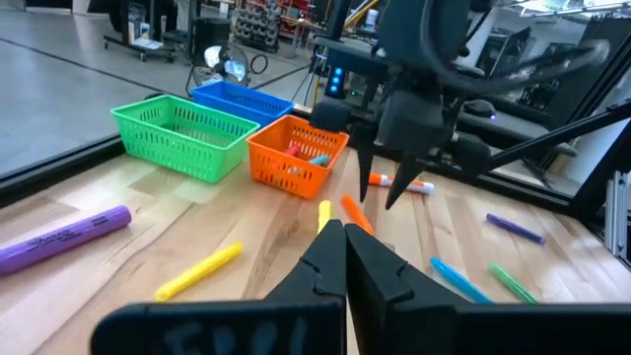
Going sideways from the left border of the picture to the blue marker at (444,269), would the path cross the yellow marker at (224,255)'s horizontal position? Yes
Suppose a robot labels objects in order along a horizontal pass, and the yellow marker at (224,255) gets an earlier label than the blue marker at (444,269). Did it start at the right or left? Left
